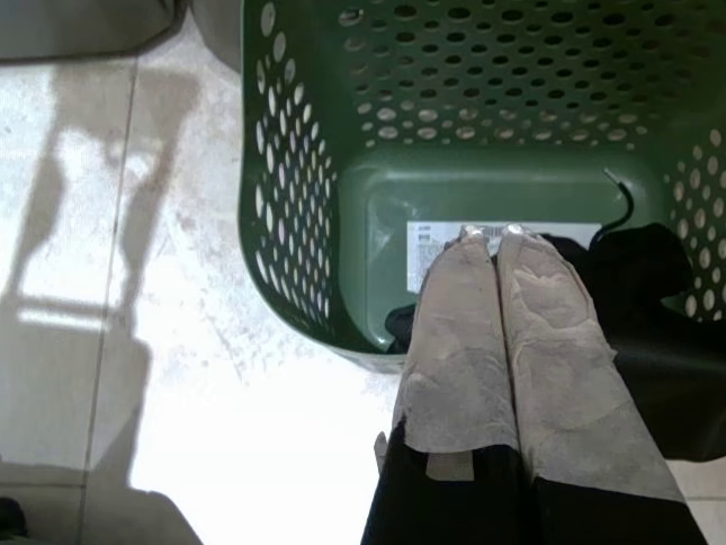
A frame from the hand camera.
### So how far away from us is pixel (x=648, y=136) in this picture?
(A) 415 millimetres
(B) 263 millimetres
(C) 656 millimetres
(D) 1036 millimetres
(C)

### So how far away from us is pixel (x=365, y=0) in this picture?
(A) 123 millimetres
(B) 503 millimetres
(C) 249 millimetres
(B)

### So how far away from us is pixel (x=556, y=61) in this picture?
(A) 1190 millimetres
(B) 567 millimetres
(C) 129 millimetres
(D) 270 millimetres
(B)

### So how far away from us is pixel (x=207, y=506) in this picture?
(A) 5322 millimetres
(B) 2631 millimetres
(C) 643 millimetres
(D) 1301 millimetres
(C)

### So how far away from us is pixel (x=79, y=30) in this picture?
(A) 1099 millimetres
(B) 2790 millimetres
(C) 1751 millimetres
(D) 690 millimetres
(D)

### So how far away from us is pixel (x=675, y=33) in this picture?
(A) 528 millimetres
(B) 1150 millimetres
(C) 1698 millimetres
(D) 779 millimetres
(A)

